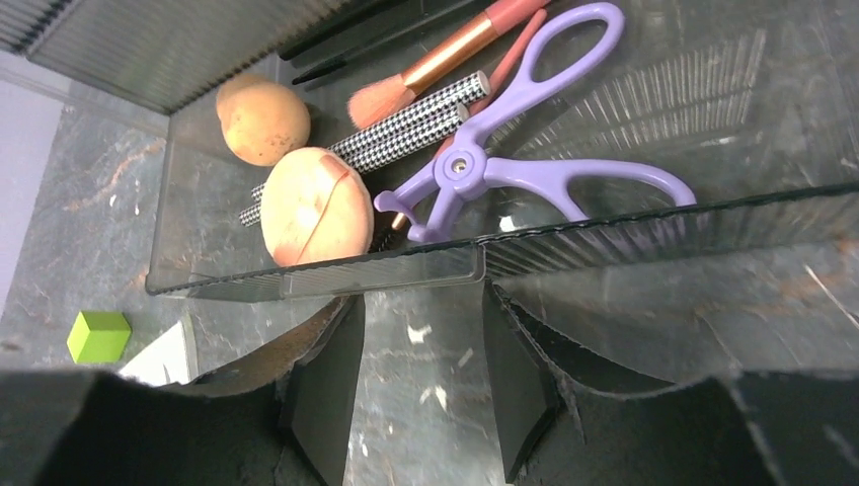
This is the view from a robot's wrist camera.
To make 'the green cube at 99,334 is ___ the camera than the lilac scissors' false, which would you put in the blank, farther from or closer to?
closer to

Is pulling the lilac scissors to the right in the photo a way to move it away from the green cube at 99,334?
yes

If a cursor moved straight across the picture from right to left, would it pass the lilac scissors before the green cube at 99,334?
yes

